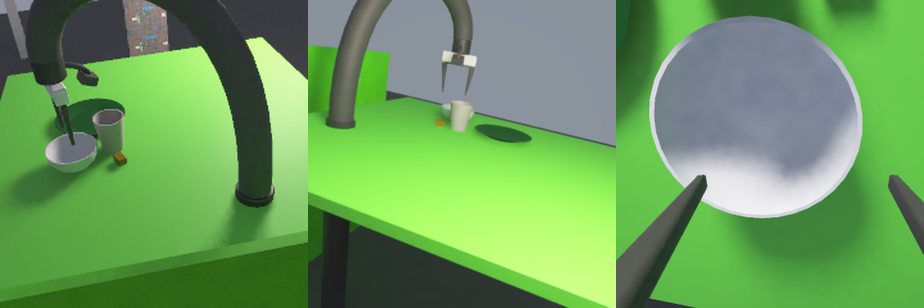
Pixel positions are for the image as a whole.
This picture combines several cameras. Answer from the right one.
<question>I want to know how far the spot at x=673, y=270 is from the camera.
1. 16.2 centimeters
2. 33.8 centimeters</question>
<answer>2. 33.8 centimeters</answer>
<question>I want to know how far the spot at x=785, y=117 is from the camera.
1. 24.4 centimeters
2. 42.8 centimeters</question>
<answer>1. 24.4 centimeters</answer>
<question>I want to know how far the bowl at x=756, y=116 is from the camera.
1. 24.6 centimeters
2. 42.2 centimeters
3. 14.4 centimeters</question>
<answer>1. 24.6 centimeters</answer>
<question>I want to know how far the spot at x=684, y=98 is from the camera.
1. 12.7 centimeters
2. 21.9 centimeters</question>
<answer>2. 21.9 centimeters</answer>
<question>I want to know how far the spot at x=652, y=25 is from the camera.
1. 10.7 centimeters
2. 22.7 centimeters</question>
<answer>2. 22.7 centimeters</answer>
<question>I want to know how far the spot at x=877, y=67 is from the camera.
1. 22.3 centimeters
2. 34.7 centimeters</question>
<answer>1. 22.3 centimeters</answer>
